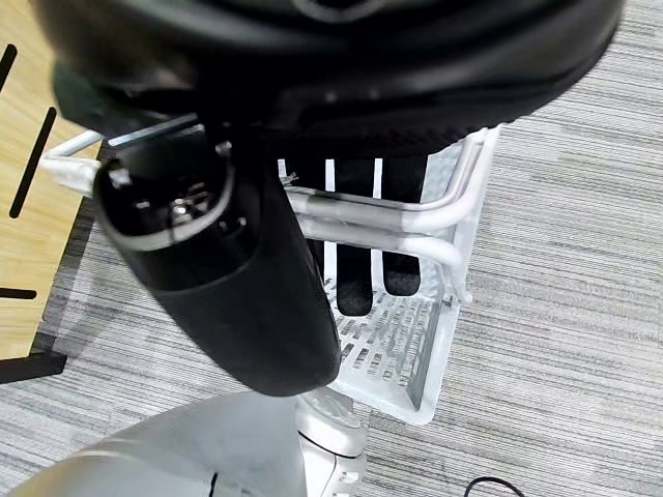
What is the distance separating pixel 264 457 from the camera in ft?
0.581

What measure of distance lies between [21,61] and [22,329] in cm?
42.3

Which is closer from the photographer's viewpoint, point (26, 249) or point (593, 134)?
point (26, 249)

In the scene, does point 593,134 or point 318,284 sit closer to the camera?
point 318,284

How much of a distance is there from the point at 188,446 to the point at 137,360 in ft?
1.883

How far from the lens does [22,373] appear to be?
1.775ft

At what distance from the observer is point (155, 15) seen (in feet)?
0.125

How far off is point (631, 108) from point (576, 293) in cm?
40.8

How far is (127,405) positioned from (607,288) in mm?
931

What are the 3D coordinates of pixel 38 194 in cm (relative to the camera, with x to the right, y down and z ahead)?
(-47.5, -10.5, 50.7)

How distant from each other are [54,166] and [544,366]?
2.305ft

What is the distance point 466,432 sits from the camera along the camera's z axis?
0.550 metres

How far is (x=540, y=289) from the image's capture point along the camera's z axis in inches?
22.84

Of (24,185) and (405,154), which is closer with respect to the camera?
(405,154)

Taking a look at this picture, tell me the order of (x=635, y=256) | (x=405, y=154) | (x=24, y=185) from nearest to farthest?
(x=405, y=154), (x=24, y=185), (x=635, y=256)

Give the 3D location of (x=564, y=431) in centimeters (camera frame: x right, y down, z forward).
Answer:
(40.4, 29.8, 53.7)

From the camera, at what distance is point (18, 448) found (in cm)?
60.7

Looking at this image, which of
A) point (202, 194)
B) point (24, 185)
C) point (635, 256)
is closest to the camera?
point (202, 194)

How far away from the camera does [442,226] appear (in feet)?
0.309

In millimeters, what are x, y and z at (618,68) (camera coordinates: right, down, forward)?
(606, -399, 644)

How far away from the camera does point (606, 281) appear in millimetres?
573

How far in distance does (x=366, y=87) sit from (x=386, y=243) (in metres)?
0.054

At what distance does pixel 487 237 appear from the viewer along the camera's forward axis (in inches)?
23.79
